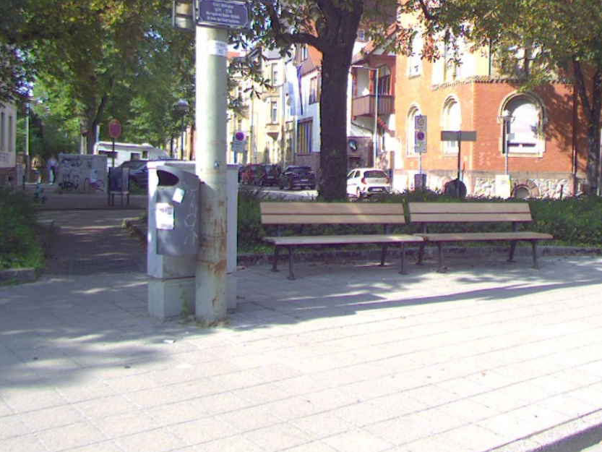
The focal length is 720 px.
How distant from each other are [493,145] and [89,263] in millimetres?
24401

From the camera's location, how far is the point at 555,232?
11.5 metres

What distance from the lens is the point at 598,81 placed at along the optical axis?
26946mm

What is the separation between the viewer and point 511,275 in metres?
8.96

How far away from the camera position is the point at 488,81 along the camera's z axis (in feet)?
99.8

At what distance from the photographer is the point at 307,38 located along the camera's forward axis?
14.4m

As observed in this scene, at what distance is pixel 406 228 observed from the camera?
408 inches

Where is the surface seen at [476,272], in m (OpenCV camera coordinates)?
(2.24, 0.56, 9.06)

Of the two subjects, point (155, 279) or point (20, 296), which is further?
point (20, 296)

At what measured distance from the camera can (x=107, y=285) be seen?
762 centimetres

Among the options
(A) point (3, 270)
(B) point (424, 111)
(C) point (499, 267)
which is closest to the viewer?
(A) point (3, 270)

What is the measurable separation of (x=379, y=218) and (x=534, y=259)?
2534 mm

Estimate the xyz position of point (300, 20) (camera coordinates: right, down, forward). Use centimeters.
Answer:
(0, -388, 1389)

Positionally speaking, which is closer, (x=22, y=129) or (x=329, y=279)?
(x=329, y=279)

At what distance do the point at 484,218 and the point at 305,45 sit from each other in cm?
664

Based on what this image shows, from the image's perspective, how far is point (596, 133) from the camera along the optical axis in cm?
2720

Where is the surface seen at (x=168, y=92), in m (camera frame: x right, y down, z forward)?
(-9.16, -8.99, 49.94)

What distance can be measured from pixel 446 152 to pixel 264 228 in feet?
82.3

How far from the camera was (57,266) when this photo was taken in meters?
8.87

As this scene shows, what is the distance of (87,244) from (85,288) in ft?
14.3

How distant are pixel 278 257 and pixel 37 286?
10.1 feet

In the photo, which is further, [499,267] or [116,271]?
[499,267]

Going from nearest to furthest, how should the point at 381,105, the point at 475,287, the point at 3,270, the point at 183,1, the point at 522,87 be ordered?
the point at 183,1, the point at 3,270, the point at 475,287, the point at 522,87, the point at 381,105
